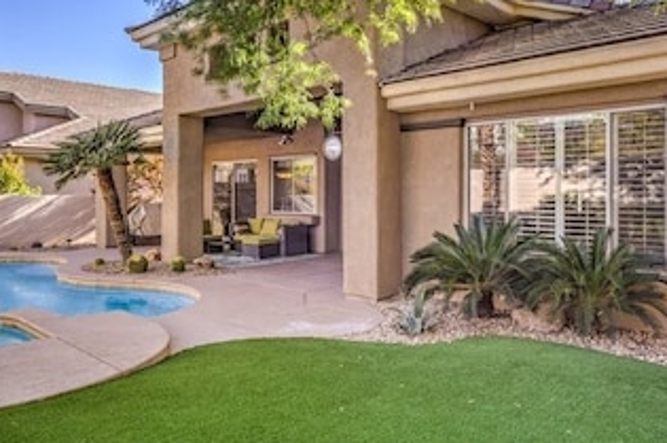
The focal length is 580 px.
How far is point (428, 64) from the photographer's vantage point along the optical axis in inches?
440

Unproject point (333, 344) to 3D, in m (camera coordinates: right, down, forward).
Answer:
(-0.02, 1.68, 8.33)

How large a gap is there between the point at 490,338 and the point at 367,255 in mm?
3318

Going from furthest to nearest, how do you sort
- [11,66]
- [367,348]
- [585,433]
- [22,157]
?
[11,66]
[22,157]
[367,348]
[585,433]

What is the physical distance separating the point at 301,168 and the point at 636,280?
12.7 meters

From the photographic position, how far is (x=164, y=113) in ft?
53.7

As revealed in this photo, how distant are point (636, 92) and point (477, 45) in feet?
13.4

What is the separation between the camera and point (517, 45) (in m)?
10.6

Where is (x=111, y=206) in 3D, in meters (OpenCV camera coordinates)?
(-6.41, -0.49, 16.46)

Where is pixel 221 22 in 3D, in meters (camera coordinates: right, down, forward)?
(-1.62, -2.88, 8.04)

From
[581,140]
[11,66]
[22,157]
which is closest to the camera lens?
[581,140]

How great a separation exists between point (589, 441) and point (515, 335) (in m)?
3.81

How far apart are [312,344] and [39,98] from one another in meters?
29.1

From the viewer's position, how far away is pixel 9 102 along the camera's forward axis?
3058 centimetres

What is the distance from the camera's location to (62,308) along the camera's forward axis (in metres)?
13.3

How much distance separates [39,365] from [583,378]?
6.32m

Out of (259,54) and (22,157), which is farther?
(22,157)

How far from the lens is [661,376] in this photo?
701 centimetres

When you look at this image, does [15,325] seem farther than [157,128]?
No

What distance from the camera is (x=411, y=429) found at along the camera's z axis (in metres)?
5.39

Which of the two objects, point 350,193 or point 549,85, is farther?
point 350,193

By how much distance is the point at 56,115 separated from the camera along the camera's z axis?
31117 mm

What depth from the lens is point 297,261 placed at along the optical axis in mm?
17297
